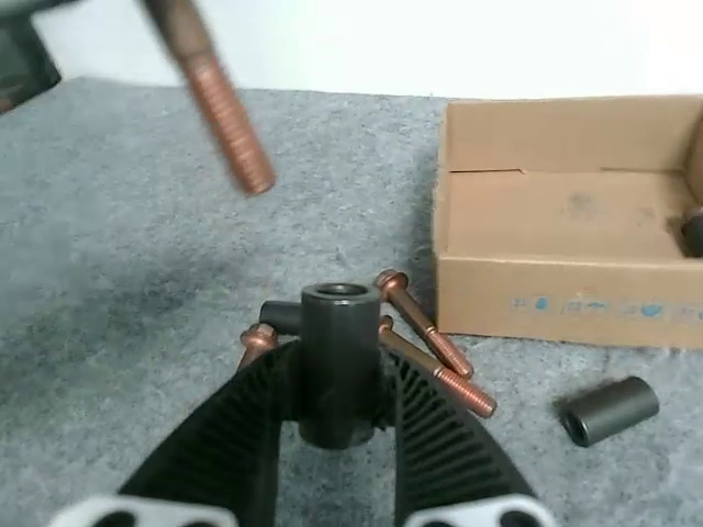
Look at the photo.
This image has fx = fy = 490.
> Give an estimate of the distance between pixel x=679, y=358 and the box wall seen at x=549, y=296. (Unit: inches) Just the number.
2.6
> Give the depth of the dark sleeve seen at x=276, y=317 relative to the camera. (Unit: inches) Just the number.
10.2
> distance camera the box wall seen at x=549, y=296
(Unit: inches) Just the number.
8.5
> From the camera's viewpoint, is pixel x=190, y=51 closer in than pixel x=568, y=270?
Yes
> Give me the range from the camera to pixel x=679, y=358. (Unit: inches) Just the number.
8.8
